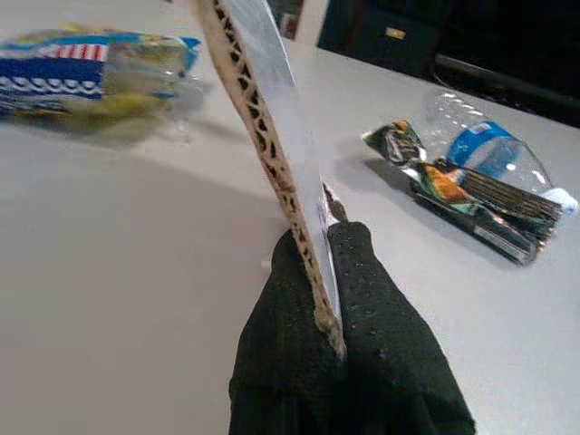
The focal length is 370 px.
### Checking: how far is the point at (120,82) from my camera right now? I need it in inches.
About 8.7 inches

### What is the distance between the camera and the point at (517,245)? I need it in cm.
About 22.0 centimeters

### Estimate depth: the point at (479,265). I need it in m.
About 0.218 meters

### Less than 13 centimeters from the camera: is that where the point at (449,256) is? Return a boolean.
False

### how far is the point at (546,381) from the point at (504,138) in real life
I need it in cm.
About 18.2 centimeters

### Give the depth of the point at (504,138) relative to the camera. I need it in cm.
About 27.3 centimeters

